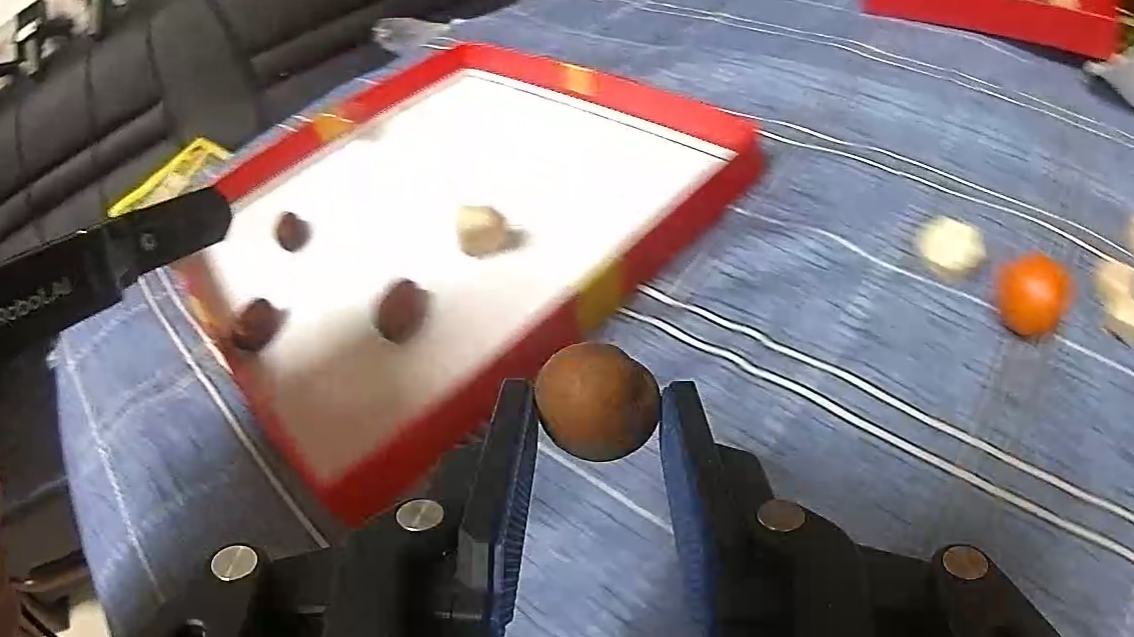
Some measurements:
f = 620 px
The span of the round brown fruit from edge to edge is 2.4 centimetres.
